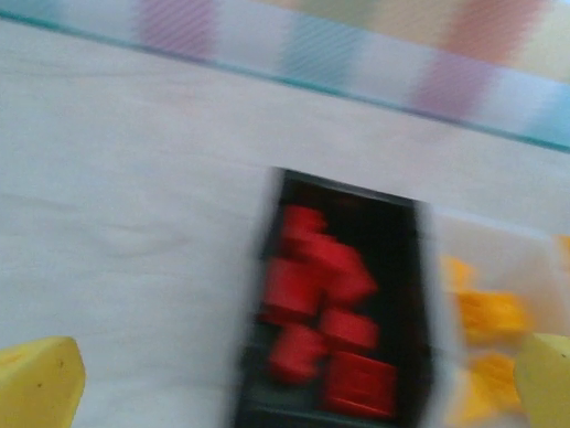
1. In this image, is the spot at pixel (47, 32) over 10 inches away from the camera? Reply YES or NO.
YES
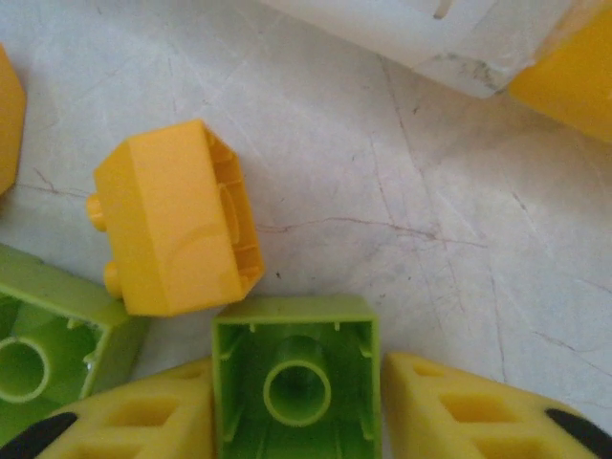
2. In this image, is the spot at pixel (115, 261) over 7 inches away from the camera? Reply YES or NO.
NO
